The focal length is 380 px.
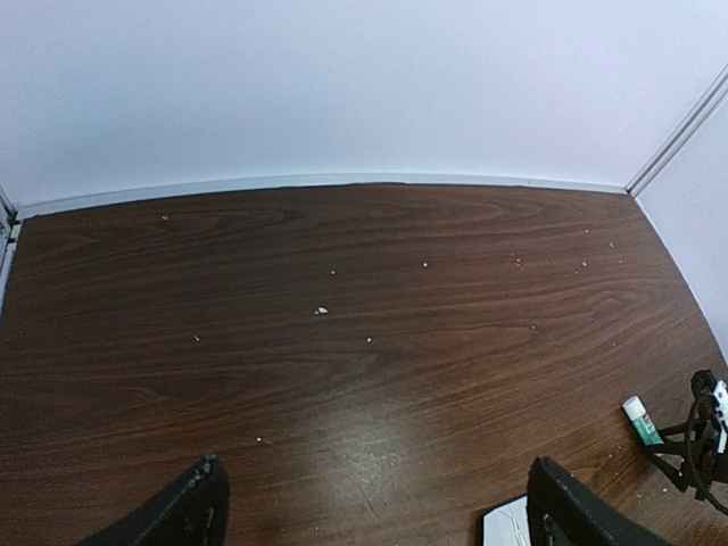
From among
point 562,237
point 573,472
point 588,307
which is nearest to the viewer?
point 573,472

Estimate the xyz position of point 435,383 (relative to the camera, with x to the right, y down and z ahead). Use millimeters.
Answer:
(61, 99, 371)

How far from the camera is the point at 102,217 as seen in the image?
1.215ft

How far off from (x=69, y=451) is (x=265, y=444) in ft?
0.60

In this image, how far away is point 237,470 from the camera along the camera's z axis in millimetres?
282

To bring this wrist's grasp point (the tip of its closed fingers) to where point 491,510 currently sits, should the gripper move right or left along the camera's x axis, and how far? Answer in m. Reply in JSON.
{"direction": "right", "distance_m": 0.112}

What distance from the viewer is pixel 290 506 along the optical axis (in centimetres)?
27.8

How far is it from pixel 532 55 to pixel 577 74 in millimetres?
98

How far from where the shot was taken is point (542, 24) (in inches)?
14.47

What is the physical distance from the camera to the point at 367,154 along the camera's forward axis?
1.606ft

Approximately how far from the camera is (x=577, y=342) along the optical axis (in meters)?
0.45

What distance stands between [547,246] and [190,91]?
512 millimetres

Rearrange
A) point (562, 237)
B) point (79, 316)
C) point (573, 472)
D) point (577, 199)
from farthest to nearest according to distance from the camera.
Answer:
point (577, 199) → point (562, 237) → point (573, 472) → point (79, 316)

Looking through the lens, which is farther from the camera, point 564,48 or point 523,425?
point 564,48

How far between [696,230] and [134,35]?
3.266 feet

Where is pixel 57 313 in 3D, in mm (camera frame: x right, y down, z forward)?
(-323, 29, 300)

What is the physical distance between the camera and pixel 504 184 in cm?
58.5

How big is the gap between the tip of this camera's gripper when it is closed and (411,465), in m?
0.26

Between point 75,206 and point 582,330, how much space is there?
674mm

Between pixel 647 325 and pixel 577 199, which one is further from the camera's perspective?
pixel 577 199

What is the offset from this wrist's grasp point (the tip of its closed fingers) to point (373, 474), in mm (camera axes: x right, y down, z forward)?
(-1, 114, 216)

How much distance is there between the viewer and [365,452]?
31.9 cm

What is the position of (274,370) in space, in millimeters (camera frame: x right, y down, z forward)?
(-91, 78, 338)

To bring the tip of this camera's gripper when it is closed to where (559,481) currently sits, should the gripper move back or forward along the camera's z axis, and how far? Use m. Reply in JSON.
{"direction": "back", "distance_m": 0.017}

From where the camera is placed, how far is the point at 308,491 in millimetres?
289

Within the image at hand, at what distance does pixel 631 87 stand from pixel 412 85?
402mm
